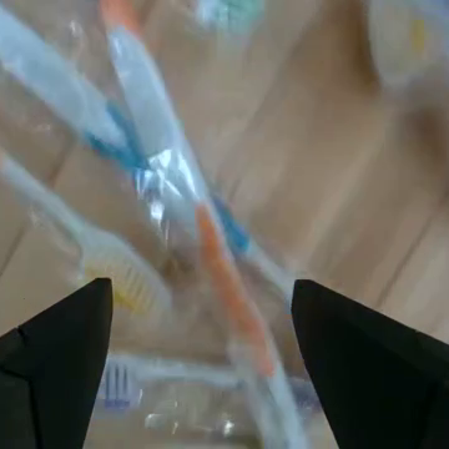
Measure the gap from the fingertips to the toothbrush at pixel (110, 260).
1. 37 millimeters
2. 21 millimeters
1. 37 millimeters
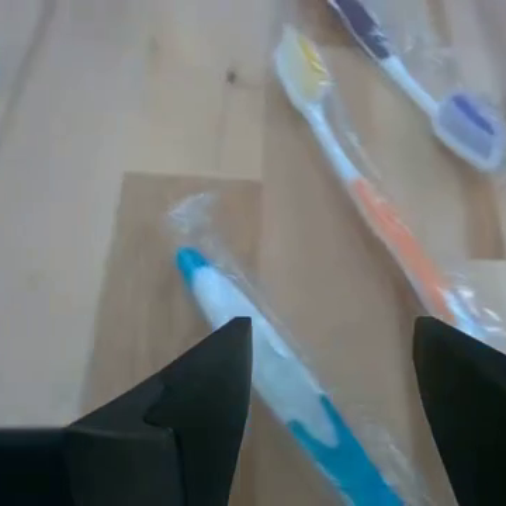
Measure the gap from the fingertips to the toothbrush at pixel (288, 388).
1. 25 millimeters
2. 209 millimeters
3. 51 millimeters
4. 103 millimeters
1. 25 millimeters
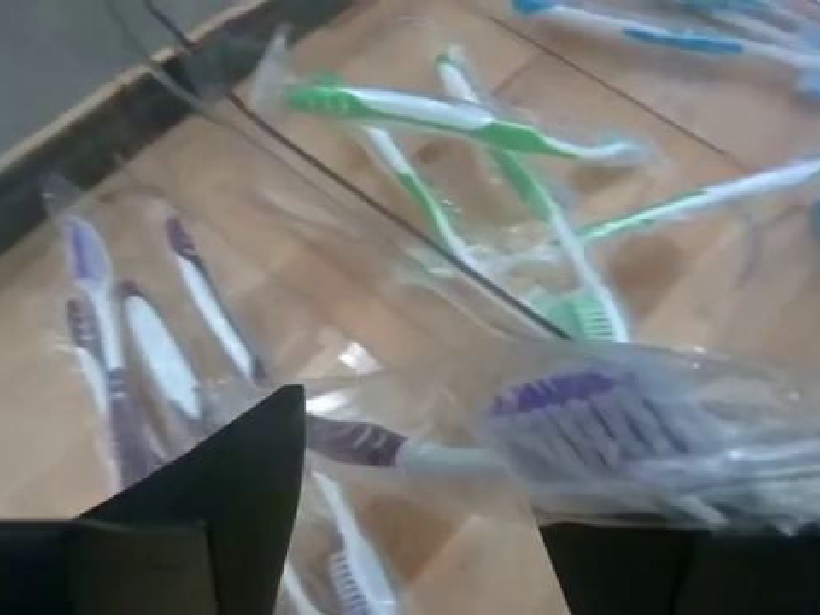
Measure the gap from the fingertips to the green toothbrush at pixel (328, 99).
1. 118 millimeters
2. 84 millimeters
1. 118 millimeters
